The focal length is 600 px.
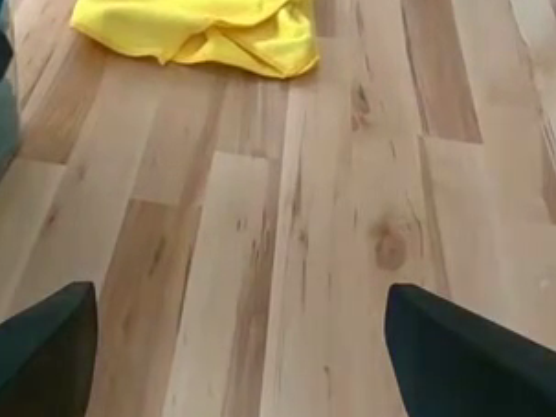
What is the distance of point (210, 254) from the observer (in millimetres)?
327

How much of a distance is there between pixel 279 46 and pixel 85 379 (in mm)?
377

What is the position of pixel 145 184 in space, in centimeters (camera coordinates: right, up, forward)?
(-8.1, 1.4, 35.3)

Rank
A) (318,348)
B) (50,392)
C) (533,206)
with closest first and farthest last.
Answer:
(50,392), (318,348), (533,206)

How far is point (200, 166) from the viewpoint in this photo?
1.214ft

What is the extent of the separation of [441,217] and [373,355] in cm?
10.7

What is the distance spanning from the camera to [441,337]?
0.297 ft

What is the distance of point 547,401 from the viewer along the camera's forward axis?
70 mm

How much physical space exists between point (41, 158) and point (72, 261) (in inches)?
3.24

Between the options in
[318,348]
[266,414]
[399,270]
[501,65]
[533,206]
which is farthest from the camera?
[501,65]

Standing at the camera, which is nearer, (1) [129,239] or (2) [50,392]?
(2) [50,392]

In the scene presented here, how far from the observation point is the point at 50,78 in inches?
15.91

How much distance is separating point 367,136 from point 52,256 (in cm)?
21.8

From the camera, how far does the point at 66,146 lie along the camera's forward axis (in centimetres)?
36.4

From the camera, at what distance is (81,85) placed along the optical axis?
404 mm

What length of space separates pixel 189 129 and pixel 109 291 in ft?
0.436

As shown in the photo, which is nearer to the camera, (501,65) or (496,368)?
(496,368)

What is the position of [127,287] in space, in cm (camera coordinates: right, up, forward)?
(-8.0, -4.2, 30.6)

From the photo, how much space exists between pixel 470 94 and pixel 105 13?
27.0 centimetres

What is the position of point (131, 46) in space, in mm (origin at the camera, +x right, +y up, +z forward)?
(-108, 118, 424)

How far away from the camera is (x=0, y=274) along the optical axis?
0.298 metres

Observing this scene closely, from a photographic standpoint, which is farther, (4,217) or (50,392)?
(4,217)

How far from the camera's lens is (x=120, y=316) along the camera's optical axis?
0.963ft
